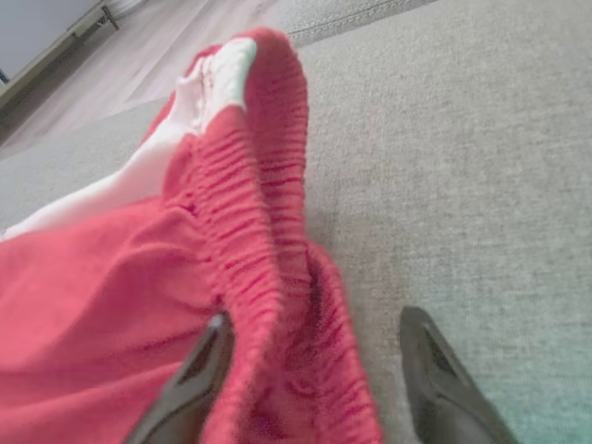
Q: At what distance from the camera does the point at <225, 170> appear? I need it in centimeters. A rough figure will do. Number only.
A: 10
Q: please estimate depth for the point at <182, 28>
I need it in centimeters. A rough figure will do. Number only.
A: 220
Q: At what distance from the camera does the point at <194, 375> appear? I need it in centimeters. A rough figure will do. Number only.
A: 9
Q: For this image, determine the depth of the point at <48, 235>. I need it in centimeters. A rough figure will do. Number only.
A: 15
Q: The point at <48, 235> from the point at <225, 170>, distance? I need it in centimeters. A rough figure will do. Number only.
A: 8
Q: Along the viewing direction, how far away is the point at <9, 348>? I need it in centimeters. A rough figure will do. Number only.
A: 13
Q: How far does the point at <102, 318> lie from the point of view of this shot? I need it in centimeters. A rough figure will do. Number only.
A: 12
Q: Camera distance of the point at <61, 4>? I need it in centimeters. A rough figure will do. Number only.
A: 251
